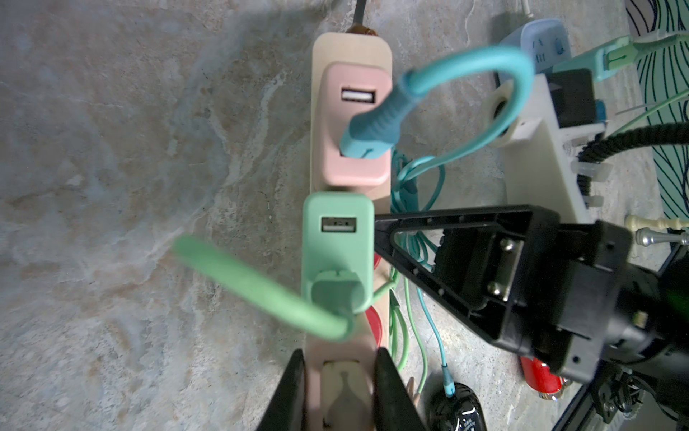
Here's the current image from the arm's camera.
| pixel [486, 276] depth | 13 centimetres. |
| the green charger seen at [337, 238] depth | 9 centimetres. |
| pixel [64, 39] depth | 14 centimetres. |
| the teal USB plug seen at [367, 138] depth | 8 centimetres. |
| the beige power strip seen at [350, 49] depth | 13 centimetres. |
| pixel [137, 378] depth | 15 centimetres. |
